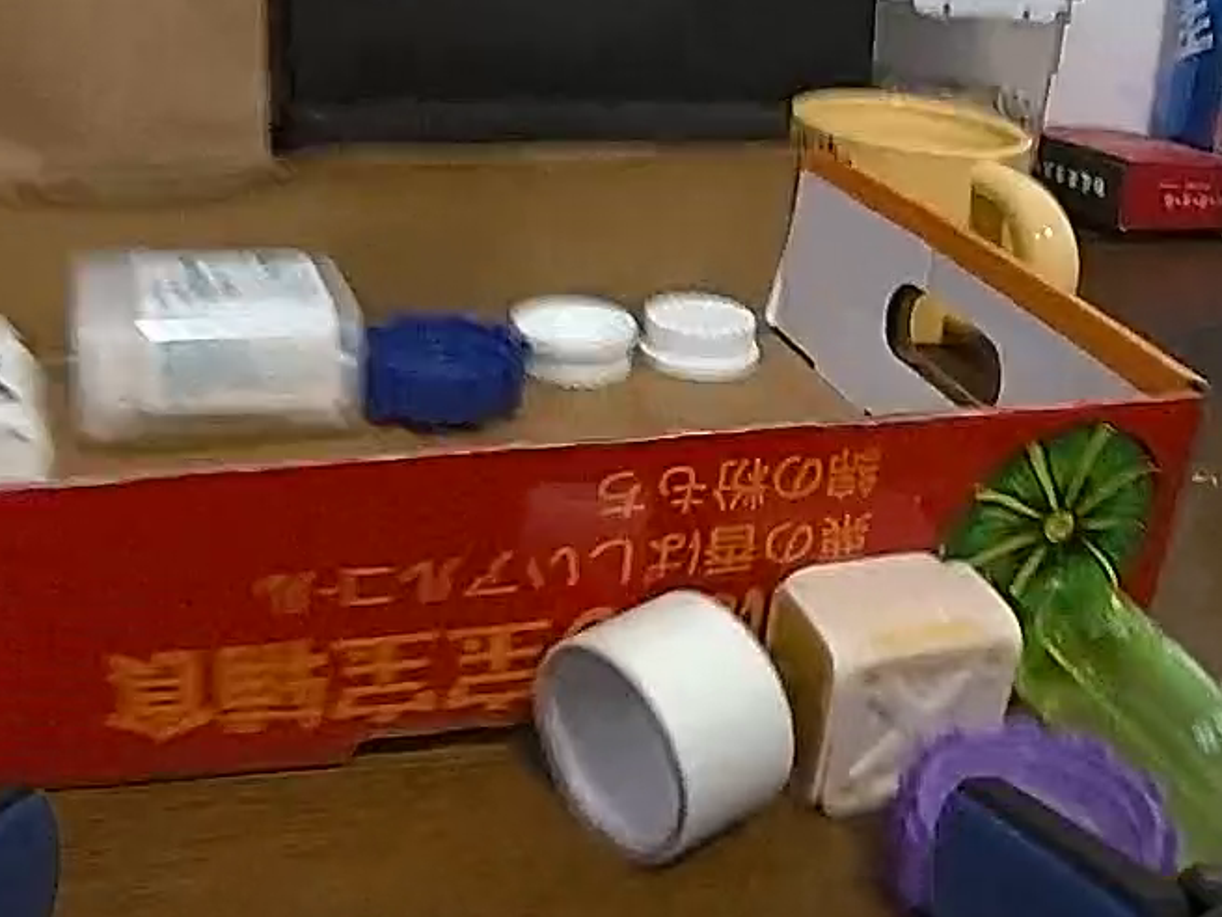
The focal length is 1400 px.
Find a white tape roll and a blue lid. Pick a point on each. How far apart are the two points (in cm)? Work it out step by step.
White tape roll: at (667, 724), depth ≈ 23.0 cm
Blue lid: at (429, 371), depth ≈ 41.0 cm
Offset in the image plane ≈ 8.4 cm
Depth offset = 41.0 - 23.0 = 18.0 cm
Total distance = √(offset in the image plane² + depth offset²) = √(8.4² + 18.0²) = 19.9 cm
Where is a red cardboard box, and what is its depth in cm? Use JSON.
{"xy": [222, 606], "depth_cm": 25.0}
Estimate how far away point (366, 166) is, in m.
0.451
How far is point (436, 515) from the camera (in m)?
0.252
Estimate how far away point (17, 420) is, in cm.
36.2
